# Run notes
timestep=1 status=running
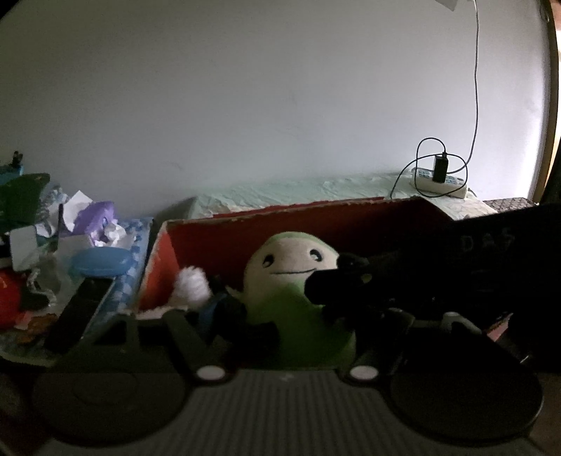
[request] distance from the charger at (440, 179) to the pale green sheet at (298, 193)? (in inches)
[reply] 15.2
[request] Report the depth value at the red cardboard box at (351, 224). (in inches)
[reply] 11.5
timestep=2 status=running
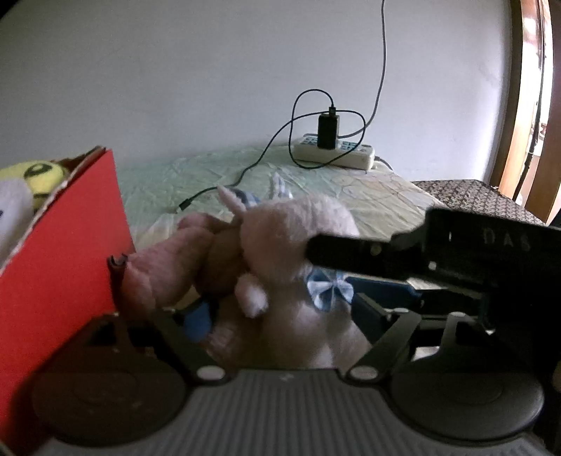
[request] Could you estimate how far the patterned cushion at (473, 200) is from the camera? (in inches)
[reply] 27.8
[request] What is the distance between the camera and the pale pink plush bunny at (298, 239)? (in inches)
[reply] 5.3
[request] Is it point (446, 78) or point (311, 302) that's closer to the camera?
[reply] point (311, 302)
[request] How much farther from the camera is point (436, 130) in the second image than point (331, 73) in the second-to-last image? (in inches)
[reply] 6.4
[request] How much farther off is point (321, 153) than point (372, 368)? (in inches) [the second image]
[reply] 16.9
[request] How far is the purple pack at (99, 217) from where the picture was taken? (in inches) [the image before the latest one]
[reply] 18.2
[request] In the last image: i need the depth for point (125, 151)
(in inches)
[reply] 19.2
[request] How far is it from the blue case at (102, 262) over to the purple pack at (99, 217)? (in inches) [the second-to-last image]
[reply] 5.8
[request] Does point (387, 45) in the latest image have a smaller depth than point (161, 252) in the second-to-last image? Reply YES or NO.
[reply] NO
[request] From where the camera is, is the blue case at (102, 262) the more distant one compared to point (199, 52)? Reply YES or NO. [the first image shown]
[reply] NO
